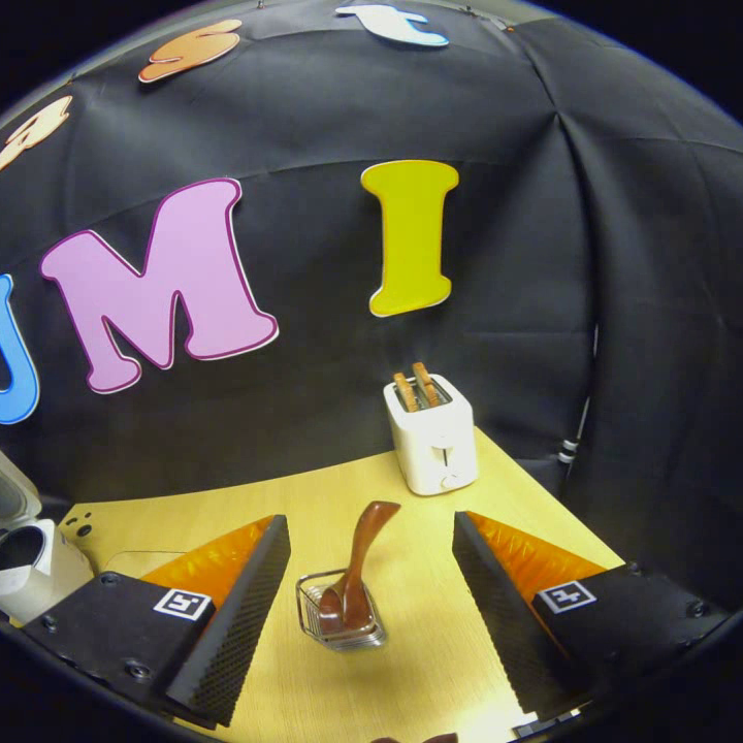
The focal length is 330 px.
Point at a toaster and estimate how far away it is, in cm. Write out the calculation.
Position in the image: (431, 434)
Edges: (393, 436), (473, 419)
Span in the image = sqrt((473 - 393)**2 + (436 - 419)**2) = 82 px
Real span ~ 12.8 cm
Depth = focal length * real span / span in the image = 330 * 12.8 / 82 = 51.5 cm
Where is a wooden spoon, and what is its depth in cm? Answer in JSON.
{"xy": [356, 568], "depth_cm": 29.8}
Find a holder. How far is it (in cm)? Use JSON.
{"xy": [341, 613], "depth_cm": 26.7}
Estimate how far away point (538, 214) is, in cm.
46.7
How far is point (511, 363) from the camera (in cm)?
61.5
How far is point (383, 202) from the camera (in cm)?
44.8
